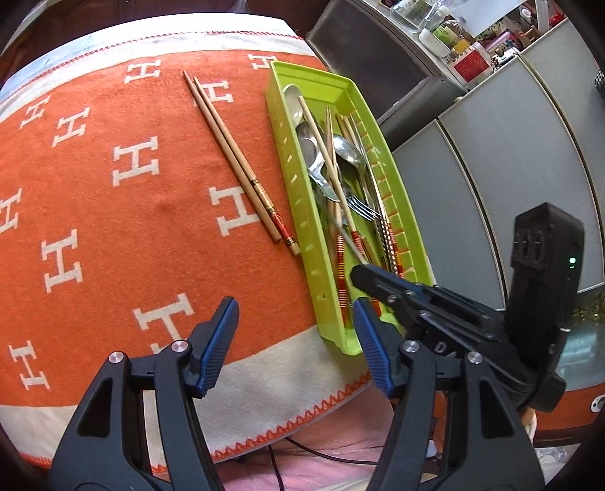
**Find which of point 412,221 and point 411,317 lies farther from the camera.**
point 412,221

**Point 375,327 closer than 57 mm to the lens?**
no

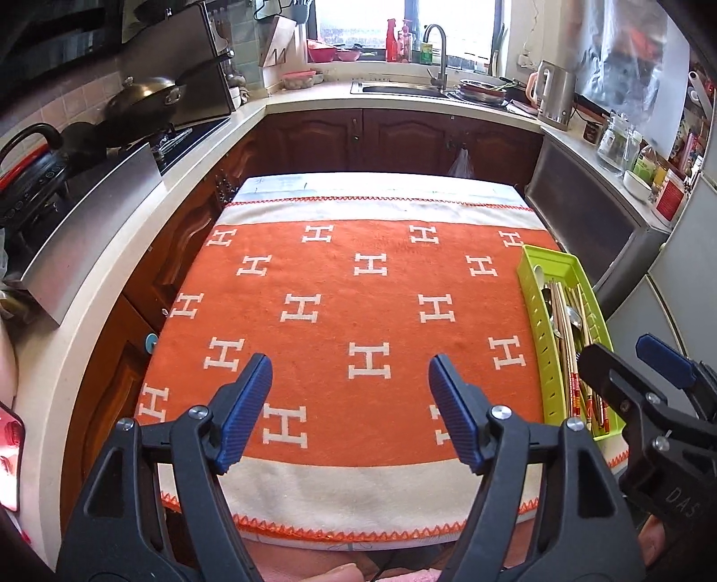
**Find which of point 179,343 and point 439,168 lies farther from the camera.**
point 439,168

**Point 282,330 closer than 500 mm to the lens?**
yes

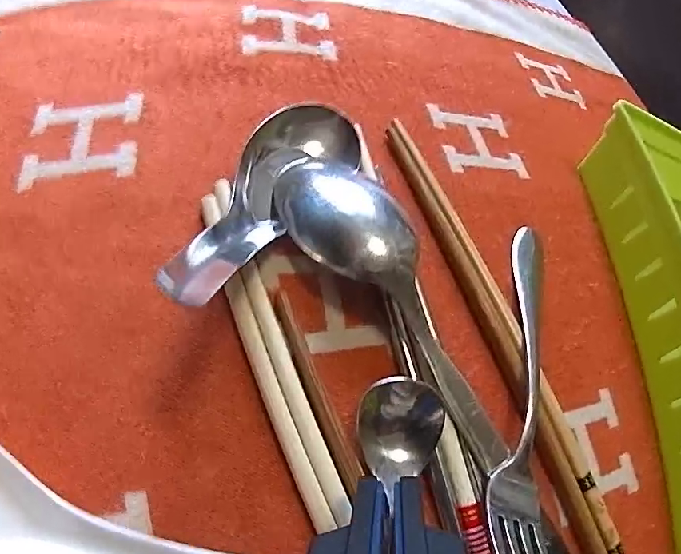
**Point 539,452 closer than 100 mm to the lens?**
no

